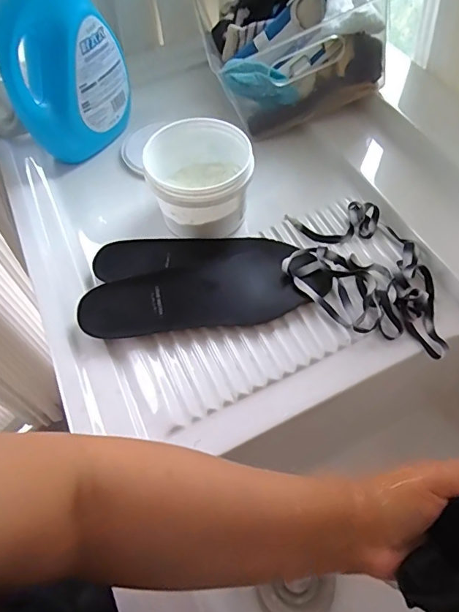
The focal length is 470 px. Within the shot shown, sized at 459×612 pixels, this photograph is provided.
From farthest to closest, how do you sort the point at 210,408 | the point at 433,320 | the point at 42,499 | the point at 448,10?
the point at 448,10, the point at 433,320, the point at 210,408, the point at 42,499

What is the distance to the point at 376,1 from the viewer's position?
53.8 cm

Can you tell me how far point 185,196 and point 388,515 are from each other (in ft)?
1.166

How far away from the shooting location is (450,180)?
0.712 meters

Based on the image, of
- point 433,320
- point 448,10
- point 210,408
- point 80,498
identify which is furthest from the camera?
point 448,10

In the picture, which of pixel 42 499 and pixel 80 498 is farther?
pixel 80 498

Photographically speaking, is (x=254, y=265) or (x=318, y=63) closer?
(x=254, y=265)

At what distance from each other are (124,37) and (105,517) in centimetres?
77.2

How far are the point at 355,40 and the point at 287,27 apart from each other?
0.326ft

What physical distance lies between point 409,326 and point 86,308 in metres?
0.352

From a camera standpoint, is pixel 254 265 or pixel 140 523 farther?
pixel 254 265

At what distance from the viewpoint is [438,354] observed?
0.496 metres

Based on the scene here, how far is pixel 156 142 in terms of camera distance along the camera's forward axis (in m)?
0.556

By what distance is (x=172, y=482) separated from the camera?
0.319 m

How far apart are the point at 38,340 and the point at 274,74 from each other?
70.8 centimetres

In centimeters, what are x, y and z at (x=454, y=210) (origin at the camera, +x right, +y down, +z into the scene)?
(35.4, -15.0, 71.2)

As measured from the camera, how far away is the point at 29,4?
1.706 feet

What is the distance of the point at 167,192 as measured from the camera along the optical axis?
1.674 ft

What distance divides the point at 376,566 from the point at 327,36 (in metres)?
0.572

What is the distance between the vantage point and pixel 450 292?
0.531 metres

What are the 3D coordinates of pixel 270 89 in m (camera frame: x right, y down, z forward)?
(0.056, -0.291, 0.606)

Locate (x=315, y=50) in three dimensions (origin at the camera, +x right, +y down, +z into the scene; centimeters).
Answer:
(11.7, -34.9, 60.9)

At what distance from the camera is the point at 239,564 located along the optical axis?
0.328 metres
